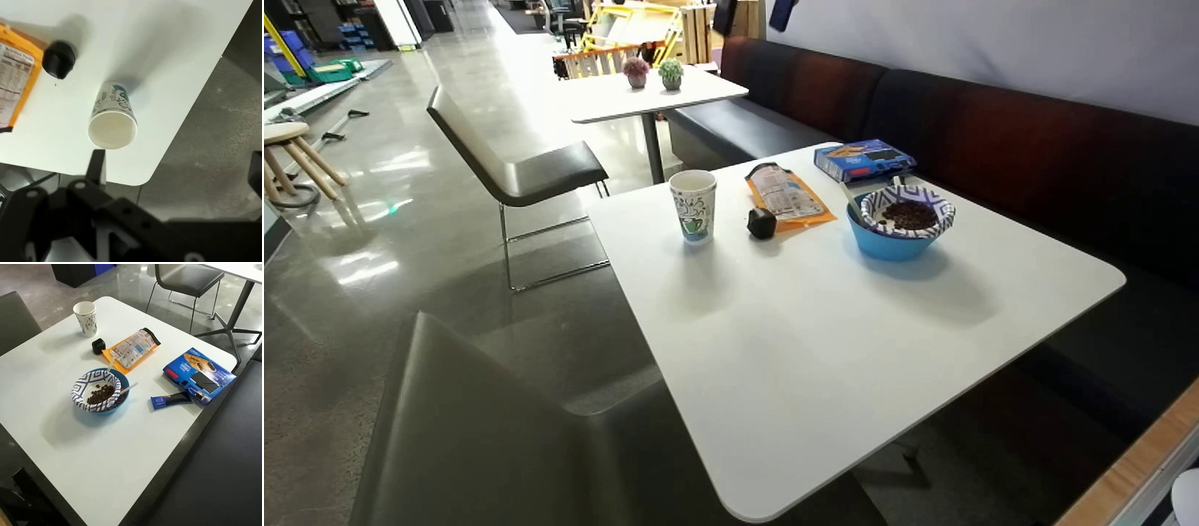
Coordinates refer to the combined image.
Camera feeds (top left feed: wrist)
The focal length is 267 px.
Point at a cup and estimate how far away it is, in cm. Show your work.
Pixel: (113, 127)
Edges: (92, 110), (137, 124)
Size in pixels = sqrt((137 - 92)**2 + (124 - 110)**2) = 47 px
Real size ~ 7.9 cm
Depth = focal length * real size / size in pixels = 267 * 7.9 / 47 = 44.9 cm
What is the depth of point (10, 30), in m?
0.459
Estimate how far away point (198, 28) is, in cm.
47.3
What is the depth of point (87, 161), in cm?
67.0
